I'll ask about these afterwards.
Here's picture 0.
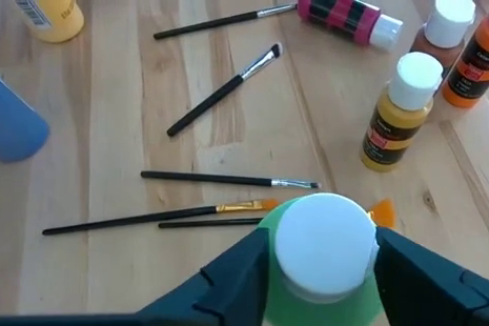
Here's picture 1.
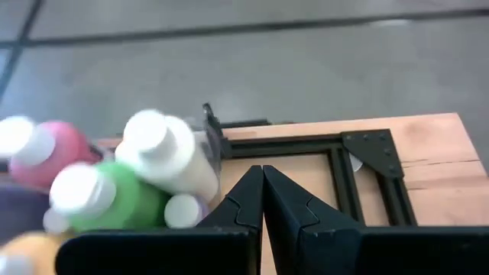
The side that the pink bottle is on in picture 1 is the left.
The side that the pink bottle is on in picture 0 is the right.
